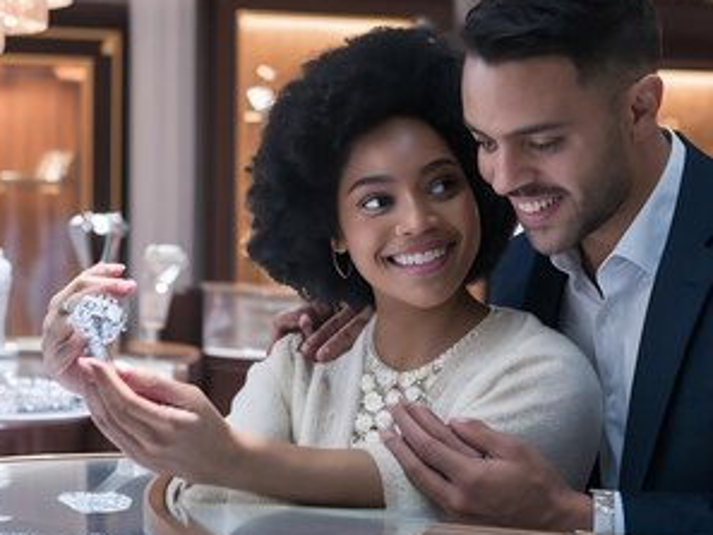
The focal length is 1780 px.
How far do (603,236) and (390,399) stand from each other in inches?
12.9

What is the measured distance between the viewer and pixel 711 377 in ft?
6.74

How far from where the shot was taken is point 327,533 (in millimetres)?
1645

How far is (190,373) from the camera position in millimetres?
5718

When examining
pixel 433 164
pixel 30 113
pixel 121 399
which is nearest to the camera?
pixel 121 399

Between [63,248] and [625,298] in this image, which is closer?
[625,298]

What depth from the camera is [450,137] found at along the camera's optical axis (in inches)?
82.3

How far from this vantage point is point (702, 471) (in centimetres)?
206

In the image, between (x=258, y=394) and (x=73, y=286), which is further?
(x=258, y=394)

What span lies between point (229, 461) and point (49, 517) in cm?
34

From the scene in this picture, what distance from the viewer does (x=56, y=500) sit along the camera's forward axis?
82.9 inches

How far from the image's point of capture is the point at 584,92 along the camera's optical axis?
199 cm

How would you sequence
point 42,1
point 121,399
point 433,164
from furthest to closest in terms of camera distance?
point 42,1, point 433,164, point 121,399

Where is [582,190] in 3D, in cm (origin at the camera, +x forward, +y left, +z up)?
(201, -25, 9)

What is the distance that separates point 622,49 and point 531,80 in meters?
0.14

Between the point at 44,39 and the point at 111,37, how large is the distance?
0.30 m

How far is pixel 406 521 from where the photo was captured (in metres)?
1.71

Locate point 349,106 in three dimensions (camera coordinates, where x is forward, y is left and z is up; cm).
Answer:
(207, 1, 19)

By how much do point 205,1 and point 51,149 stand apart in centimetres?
101

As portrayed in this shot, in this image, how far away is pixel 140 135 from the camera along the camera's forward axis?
26.6 ft

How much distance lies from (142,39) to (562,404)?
21.0 ft

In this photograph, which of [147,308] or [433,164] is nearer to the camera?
[433,164]

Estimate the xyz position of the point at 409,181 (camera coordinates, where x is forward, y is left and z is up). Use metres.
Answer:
(2.06, -0.06, 0.10)
